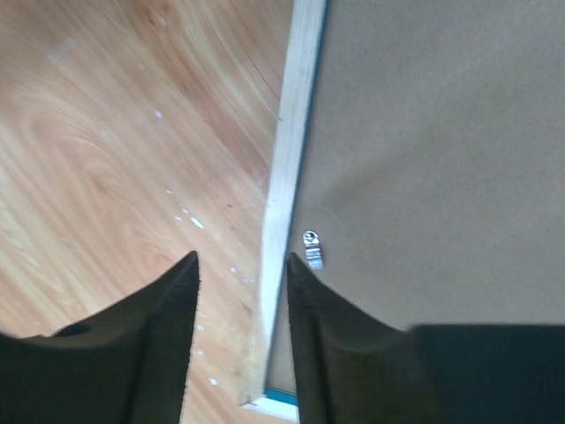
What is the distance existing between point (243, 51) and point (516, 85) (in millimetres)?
137

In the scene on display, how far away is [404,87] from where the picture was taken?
0.20 m

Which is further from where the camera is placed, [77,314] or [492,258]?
[77,314]

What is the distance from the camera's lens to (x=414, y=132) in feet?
0.67

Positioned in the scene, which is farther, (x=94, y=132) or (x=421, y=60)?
(x=94, y=132)

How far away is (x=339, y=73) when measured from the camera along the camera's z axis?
0.20 m

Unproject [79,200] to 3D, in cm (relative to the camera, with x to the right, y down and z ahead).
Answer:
(-13.8, -0.8, 25.0)

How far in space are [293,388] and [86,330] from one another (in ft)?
0.75

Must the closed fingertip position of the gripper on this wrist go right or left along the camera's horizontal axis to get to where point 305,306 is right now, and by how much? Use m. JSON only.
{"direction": "right", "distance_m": 0.021}

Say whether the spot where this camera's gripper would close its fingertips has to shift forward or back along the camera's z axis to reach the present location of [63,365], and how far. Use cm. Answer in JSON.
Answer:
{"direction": "back", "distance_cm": 10.2}

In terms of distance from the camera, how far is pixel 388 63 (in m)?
0.19

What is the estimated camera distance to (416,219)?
8.53 inches

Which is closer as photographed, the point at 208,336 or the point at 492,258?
the point at 492,258

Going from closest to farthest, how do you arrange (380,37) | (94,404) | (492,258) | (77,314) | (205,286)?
(94,404)
(380,37)
(492,258)
(205,286)
(77,314)

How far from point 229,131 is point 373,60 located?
86 millimetres

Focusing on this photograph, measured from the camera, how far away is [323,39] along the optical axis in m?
0.20

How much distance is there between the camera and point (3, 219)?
265 mm

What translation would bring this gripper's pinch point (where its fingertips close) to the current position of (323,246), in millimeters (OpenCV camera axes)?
(40, 2, 83)

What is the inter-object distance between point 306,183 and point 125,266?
0.14 m

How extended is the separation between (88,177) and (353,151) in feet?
0.56

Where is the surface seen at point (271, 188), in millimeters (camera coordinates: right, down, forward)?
(-7, -14, 225)

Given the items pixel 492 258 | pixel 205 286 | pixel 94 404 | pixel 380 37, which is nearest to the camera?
pixel 94 404

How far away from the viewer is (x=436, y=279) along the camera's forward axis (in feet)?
0.74

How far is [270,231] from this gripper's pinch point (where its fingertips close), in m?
0.09

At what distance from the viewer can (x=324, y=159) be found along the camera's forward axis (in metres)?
0.21

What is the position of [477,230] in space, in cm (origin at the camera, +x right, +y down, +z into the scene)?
(10.5, 1.0, 21.3)

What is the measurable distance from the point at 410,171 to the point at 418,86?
0.145ft
